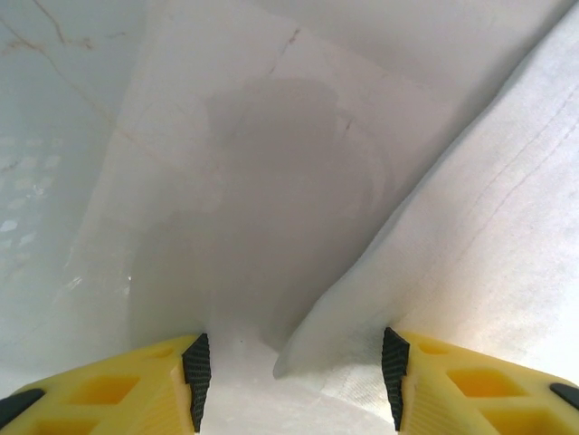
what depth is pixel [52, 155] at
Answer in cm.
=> around 7.8 centimetres
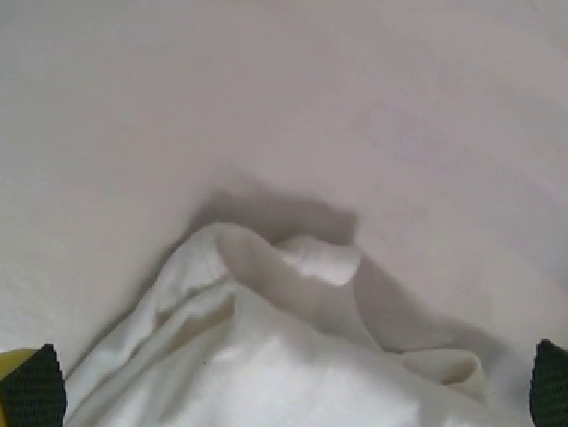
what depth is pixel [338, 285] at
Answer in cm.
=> around 24.8 centimetres
